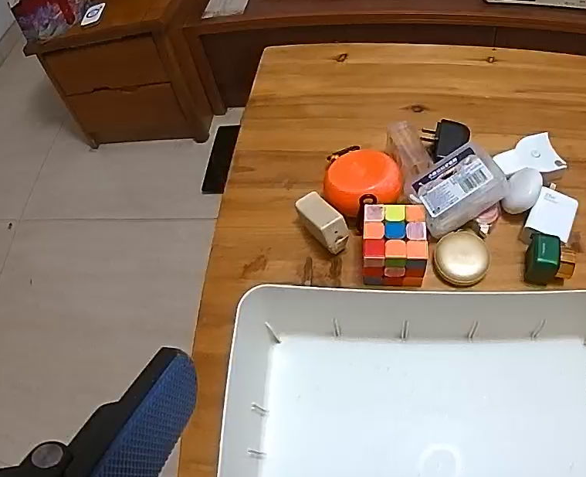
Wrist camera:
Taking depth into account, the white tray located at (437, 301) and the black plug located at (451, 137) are 215 mm apart.
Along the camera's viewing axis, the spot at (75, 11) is 1122 mm out.
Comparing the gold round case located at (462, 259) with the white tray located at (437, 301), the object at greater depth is the gold round case.
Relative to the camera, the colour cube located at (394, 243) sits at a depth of 390 mm.
